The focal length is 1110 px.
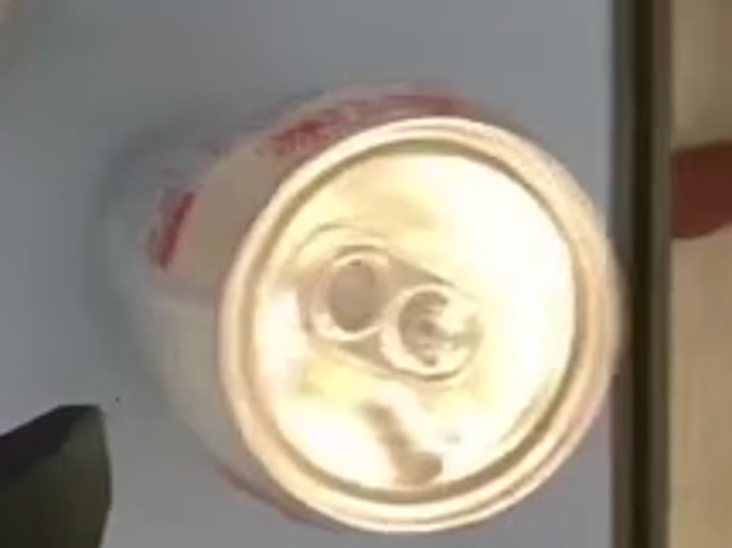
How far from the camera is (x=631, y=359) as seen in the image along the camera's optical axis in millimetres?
301

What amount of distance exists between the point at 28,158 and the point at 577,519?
17.3 centimetres

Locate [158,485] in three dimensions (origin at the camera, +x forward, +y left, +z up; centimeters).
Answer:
(26.7, 5.0, -5.1)

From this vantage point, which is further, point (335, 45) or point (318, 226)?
point (335, 45)

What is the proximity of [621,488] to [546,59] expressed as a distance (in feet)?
0.395

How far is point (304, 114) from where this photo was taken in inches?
6.02

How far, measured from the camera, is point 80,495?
0.328ft

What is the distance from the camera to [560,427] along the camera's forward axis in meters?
0.155

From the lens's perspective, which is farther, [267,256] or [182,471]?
[182,471]

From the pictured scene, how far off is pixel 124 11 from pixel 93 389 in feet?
0.284

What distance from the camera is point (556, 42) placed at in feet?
0.922

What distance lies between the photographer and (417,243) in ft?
0.477

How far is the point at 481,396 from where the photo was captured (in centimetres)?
15.0

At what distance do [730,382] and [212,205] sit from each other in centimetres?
125.2

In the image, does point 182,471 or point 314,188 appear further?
point 182,471

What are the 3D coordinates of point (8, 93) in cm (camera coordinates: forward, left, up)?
(24.3, 7.8, 4.0)

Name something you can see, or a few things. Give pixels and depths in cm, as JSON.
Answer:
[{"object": "silver-topped can", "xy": [406, 321], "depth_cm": 14.5}]

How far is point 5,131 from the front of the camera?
244 millimetres
